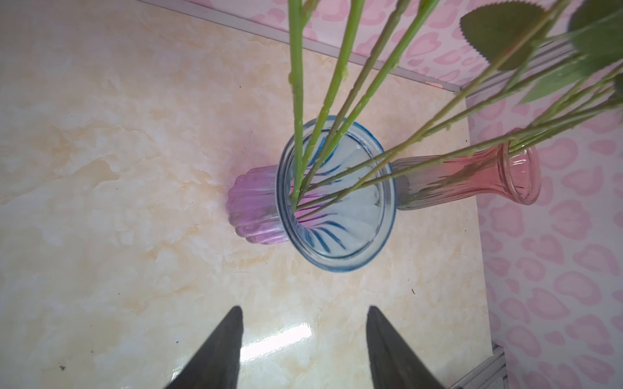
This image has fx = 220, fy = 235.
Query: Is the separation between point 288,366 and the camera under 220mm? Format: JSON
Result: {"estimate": false}
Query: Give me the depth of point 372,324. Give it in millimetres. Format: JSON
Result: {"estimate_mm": 85}
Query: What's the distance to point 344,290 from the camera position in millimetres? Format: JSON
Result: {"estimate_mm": 405}
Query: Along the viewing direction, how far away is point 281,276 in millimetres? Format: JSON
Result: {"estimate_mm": 353}
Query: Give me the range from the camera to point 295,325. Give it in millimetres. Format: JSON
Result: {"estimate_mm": 358}
